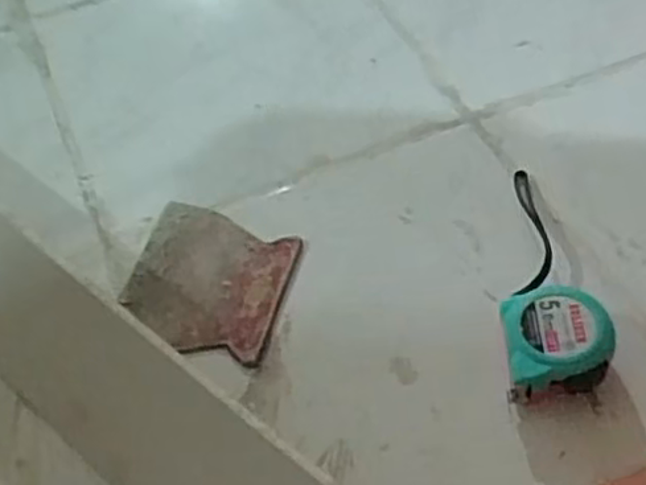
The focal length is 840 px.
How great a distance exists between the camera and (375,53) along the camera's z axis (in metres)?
0.726

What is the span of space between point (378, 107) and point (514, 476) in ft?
1.064

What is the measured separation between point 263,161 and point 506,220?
190 millimetres

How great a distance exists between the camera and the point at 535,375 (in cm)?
49.5

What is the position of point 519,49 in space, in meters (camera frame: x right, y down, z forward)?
(0.170, -0.167, 0.722)

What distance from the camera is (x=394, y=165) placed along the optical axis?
645 millimetres

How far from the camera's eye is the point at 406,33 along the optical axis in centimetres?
74.0

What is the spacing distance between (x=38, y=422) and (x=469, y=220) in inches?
12.66

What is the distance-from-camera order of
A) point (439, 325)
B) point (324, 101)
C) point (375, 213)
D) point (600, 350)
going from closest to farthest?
1. point (600, 350)
2. point (439, 325)
3. point (375, 213)
4. point (324, 101)

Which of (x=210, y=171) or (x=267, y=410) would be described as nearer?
(x=267, y=410)

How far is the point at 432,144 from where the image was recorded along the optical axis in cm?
65.4

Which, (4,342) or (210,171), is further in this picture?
(210,171)

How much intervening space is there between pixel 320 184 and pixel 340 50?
158 millimetres

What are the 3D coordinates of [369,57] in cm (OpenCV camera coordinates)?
(4.0, -16.0, 72.2)

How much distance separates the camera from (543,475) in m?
0.490

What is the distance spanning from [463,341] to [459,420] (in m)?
0.056

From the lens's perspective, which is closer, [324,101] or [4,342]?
[4,342]

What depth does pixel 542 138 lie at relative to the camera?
2.160 feet

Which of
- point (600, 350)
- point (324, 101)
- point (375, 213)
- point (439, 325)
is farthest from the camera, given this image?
point (324, 101)

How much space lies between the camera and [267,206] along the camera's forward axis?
623 millimetres

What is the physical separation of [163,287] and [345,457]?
17.9 cm

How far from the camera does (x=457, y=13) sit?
0.756 m

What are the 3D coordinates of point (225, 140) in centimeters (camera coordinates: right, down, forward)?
(-7.8, -8.1, 66.5)
